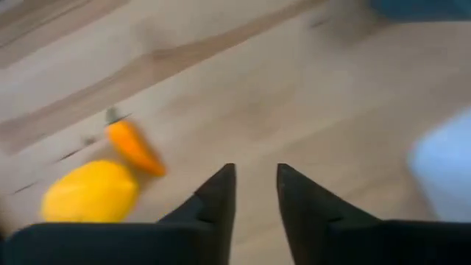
> what side of the gripper is the yellow fruit seen at column 92, row 197 on, horizontally speaking, in this image?
left
> Determine whether the orange pepper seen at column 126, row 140 must be displaced right or left in the image frame to align with the gripper.
right
> Compared to the orange pepper, which way vertically is the yellow fruit seen at column 92, row 197 in the image, down or up?
down
